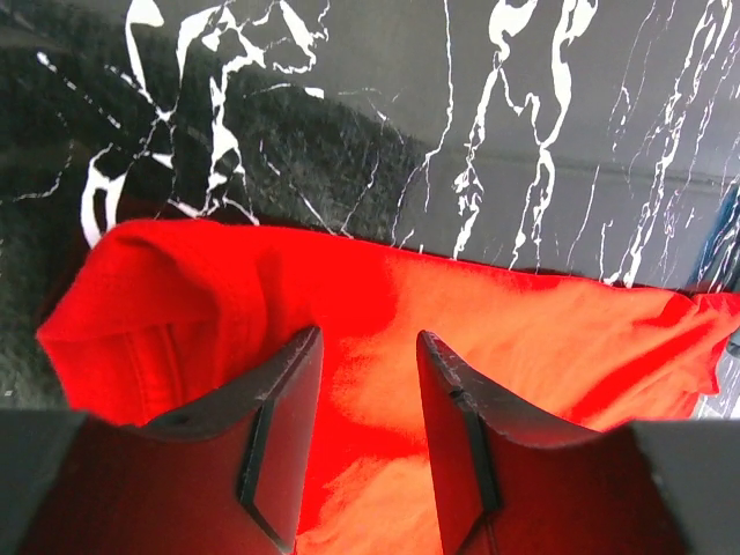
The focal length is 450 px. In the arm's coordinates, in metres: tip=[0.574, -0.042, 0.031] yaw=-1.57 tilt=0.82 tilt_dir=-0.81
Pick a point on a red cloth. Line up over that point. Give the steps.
Red cloth: at (176, 305)
Where the gripper would land: (346, 328)
Gap right in the image: about -0.054 m
Gap up in the image: about 0.021 m
Image right, in the arm's axes = (cos(yaw), sin(yaw)) = (cos(-1.57), sin(-1.57)) = (0.001, -1.000)
Image up, in the arm's axes = (-sin(yaw), cos(yaw)) = (1.000, 0.001)
Move = gap right * image right + gap up * image up = -0.054 * (0.001, -1.000) + 0.021 * (1.000, 0.001) = (0.021, 0.054) m
Goal = tip + move = (0.574, -0.042) + (0.021, 0.054) = (0.595, 0.012) m
Length of the move = sqrt(0.021^2 + 0.054^2) = 0.058 m
Lined up to begin with (within 0.02 m)? 0.058 >= 0.02, so no
